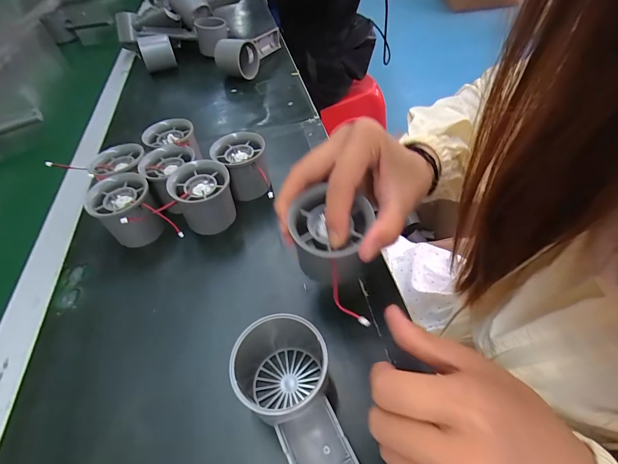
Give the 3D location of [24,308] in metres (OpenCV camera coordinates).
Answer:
(-0.257, 0.069, 0.292)

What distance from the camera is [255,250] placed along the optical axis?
0.316 metres

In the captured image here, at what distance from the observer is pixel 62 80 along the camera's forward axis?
851mm

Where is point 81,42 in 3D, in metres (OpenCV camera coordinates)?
(-0.558, -0.465, 0.795)

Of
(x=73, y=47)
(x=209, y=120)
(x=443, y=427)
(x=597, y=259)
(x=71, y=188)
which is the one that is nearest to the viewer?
(x=443, y=427)

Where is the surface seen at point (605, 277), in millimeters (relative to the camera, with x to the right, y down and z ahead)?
(178, 27, 194)

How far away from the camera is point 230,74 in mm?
549

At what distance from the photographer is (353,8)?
899 millimetres

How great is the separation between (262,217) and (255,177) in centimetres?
4.3

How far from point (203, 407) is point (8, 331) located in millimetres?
191

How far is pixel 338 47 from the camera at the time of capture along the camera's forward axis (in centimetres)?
90.2

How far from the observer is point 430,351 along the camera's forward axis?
0.588 feet

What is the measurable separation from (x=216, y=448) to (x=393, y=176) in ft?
0.714

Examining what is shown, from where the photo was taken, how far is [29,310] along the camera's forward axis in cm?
29.0

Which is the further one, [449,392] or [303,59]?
[303,59]

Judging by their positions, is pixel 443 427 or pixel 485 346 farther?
pixel 485 346

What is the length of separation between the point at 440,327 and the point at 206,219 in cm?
33.1

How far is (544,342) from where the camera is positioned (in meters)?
0.214

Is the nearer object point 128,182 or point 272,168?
point 128,182

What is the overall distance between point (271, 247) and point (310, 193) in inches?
4.22

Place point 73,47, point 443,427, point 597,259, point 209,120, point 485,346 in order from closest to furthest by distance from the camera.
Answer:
point 443,427 < point 597,259 < point 485,346 < point 209,120 < point 73,47

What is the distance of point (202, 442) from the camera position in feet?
0.722

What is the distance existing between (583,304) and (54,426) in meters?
0.358
